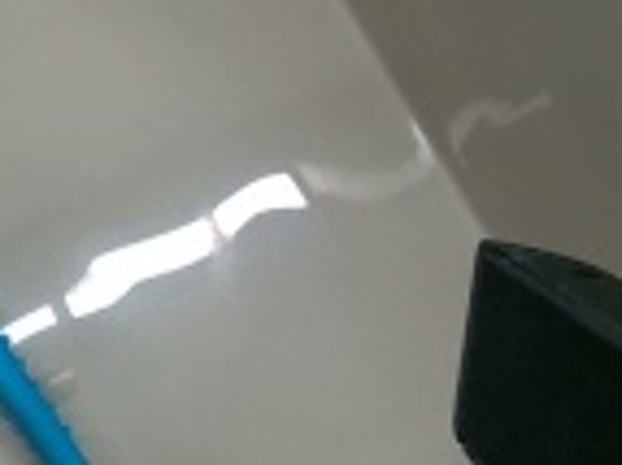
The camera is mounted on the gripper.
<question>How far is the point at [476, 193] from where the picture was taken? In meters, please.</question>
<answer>approx. 0.193 m</answer>
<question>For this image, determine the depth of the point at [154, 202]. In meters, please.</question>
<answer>approx. 0.185 m</answer>
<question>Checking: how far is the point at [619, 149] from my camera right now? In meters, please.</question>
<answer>approx. 0.157 m</answer>
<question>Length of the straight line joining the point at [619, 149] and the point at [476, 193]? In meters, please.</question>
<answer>approx. 0.039 m</answer>
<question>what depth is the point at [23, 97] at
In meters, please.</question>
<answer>approx. 0.186 m</answer>
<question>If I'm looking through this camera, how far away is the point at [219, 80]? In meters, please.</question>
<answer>approx. 0.195 m</answer>
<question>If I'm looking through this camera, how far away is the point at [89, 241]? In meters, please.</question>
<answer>approx. 0.179 m</answer>
